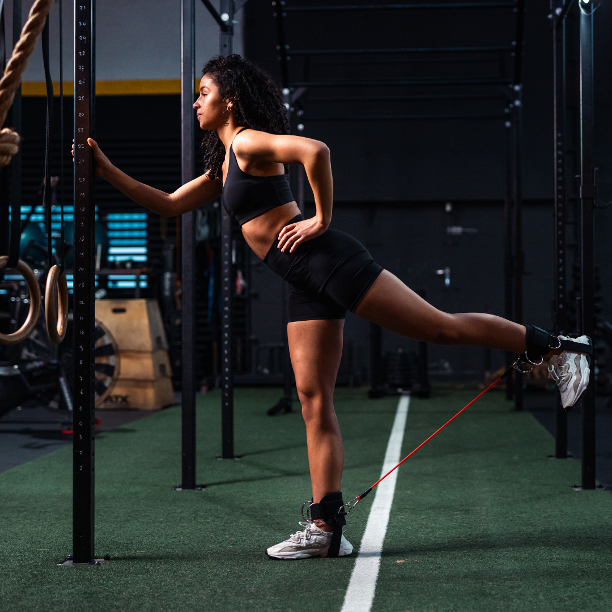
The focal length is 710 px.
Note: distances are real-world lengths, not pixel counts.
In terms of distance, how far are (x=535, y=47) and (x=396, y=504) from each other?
7636mm

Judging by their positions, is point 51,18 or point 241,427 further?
point 51,18

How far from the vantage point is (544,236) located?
349 inches

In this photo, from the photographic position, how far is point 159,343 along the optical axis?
6508 millimetres

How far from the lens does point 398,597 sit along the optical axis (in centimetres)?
185

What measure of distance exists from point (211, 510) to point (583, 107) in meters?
2.35

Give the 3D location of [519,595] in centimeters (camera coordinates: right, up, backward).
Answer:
(55, -75, -185)

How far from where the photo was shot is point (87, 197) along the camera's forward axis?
7.02 ft

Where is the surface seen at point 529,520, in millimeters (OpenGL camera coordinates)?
(825, -791, -2631)

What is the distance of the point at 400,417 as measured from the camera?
561 cm

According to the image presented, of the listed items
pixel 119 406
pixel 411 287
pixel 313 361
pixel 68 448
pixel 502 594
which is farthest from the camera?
pixel 411 287

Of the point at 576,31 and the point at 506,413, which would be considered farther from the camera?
the point at 576,31

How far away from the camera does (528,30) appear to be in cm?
889

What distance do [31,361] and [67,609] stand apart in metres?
3.98

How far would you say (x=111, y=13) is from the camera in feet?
25.9

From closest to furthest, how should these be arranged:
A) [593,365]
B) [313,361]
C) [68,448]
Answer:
[313,361] → [593,365] → [68,448]

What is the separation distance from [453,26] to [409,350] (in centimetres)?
414

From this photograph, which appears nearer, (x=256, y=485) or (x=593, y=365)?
(x=593, y=365)

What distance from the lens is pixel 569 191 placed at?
8406 mm

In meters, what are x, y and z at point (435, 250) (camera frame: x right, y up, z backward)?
(1.63, 0.70, -8.99)

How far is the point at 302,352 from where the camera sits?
2.20m

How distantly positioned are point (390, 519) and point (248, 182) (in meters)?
1.37

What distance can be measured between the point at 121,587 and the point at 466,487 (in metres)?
1.78
